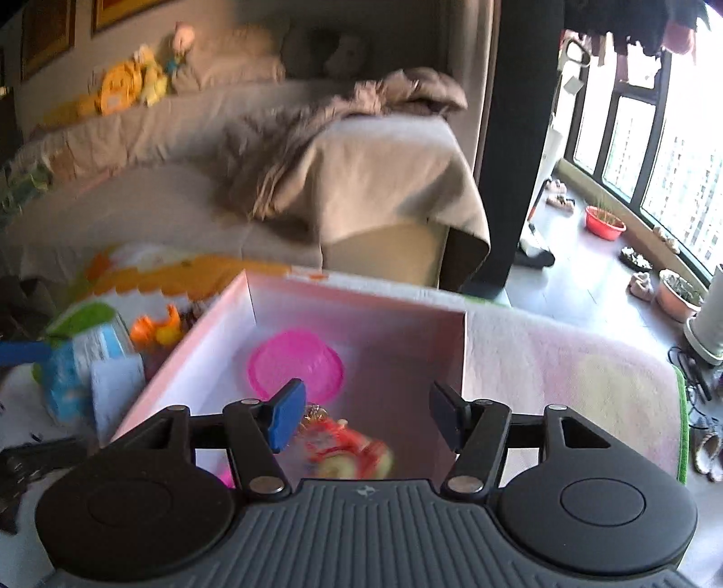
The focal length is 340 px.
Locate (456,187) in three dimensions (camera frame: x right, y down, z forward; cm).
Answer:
(14.1, -18.7, 49.1)

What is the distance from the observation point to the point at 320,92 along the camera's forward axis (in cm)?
95.5

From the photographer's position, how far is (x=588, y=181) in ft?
7.91

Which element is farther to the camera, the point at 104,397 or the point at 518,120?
the point at 518,120

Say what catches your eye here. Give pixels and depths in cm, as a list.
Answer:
- crumpled blanket (353, 149): 49.5 cm
- blue packet (86, 357): 21.8 cm
- orange toy (158, 327): 27.4 cm
- pink strainer (296, 369): 25.5 cm
- grey-blue box (115, 385): 20.1 cm
- pink open box (361, 311): 27.4 cm

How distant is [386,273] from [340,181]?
7.78 inches

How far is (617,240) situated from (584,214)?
402 millimetres

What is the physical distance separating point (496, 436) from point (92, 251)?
3.057ft

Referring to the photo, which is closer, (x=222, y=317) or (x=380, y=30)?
(x=222, y=317)

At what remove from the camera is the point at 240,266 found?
409 mm

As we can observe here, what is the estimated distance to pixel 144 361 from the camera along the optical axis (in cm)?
23.9

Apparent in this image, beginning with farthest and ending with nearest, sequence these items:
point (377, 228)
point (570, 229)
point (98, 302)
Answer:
1. point (570, 229)
2. point (377, 228)
3. point (98, 302)

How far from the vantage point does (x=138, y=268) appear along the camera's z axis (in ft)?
1.29

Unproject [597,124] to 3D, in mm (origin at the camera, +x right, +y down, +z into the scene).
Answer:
(2202, -1731, 2287)

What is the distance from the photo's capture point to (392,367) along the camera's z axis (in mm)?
287

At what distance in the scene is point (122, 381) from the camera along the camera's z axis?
0.677 feet

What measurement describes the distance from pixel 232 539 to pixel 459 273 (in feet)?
1.96

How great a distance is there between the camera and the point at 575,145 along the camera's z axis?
8.985ft
